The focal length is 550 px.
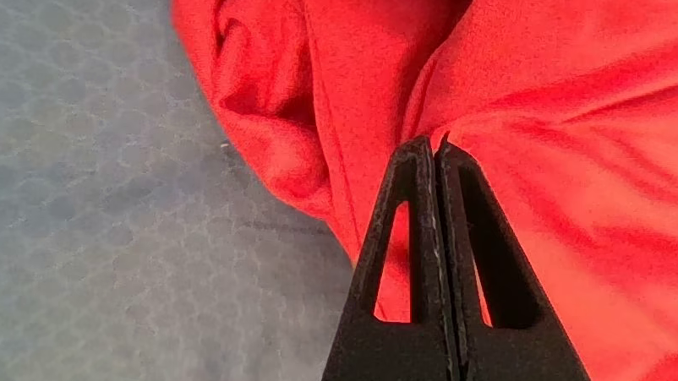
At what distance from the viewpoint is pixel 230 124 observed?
0.14m

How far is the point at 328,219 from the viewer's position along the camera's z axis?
154mm

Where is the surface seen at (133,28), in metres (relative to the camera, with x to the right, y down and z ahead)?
(-0.052, -0.041, 0.141)

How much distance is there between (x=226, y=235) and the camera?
16.6cm

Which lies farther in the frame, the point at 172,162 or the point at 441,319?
the point at 172,162

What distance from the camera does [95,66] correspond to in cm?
14.3

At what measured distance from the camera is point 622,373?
7.72 inches

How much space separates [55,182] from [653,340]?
0.20 m

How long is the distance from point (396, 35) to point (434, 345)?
0.285 feet

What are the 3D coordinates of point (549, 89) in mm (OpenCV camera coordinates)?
(58, -28, 148)

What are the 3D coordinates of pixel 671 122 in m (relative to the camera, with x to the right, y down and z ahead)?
(0.103, -0.021, 0.161)

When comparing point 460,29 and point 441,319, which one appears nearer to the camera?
point 441,319

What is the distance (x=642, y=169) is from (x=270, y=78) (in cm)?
11.9

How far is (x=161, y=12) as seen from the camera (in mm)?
142

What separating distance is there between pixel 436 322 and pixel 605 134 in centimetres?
10.8

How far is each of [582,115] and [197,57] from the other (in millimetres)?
108

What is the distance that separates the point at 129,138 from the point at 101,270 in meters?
0.04

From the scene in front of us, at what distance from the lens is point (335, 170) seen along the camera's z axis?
0.473 ft

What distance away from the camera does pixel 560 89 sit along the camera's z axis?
14.9 cm

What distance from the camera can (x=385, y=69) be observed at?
0.464 ft
